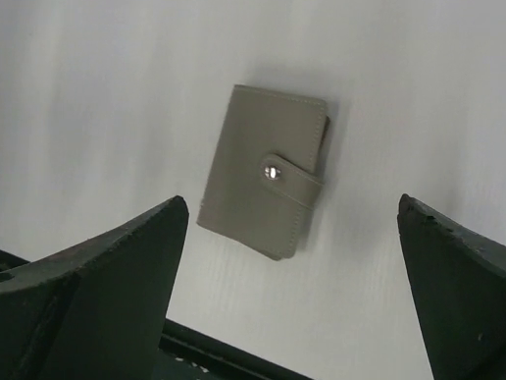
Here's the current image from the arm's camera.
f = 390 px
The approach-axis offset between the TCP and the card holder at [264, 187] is 6.5 cm.
